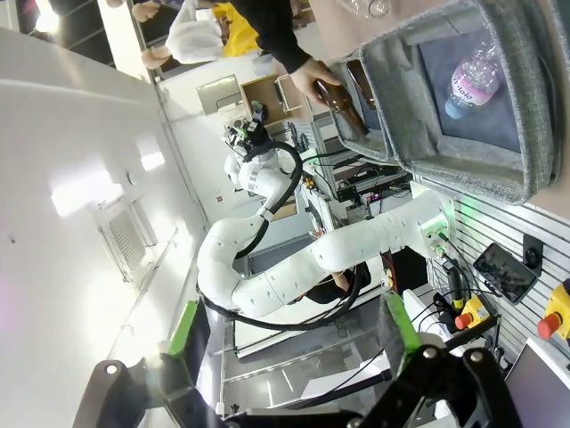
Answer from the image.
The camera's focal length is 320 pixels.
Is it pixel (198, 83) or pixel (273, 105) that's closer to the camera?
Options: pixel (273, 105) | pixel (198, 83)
pixel (273, 105)
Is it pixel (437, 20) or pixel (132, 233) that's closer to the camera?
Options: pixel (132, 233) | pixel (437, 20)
pixel (437, 20)
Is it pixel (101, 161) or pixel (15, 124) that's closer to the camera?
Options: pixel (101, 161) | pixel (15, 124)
pixel (15, 124)
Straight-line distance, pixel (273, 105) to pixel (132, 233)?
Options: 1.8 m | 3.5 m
1.8 m
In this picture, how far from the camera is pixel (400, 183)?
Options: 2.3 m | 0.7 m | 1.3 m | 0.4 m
2.3 m
